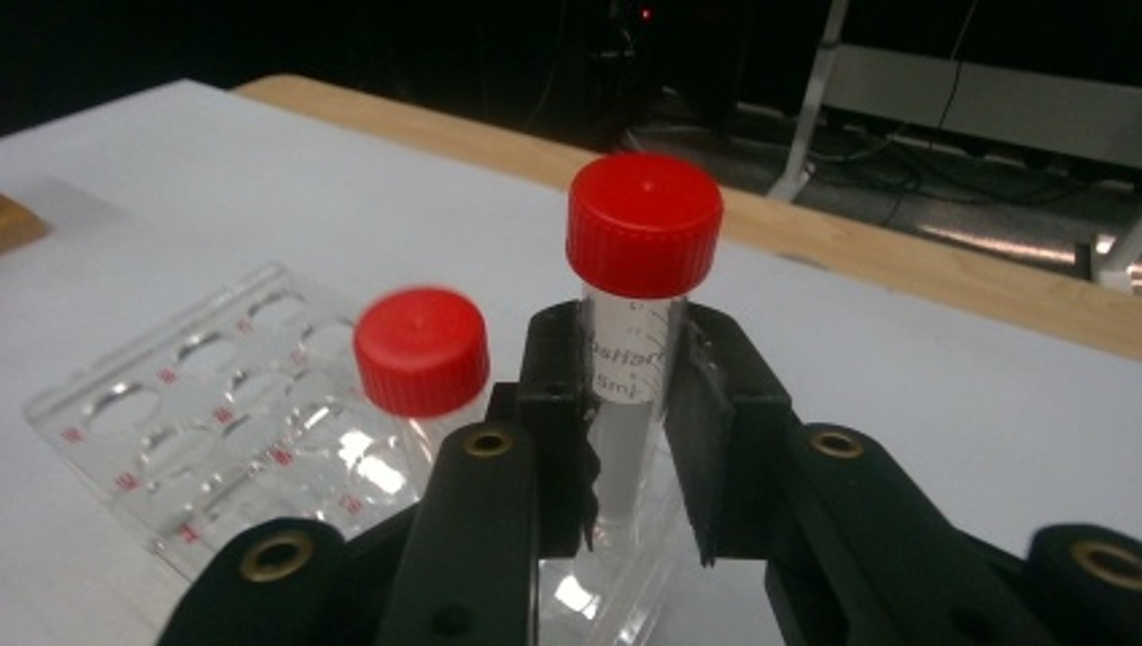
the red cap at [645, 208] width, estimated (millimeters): 16
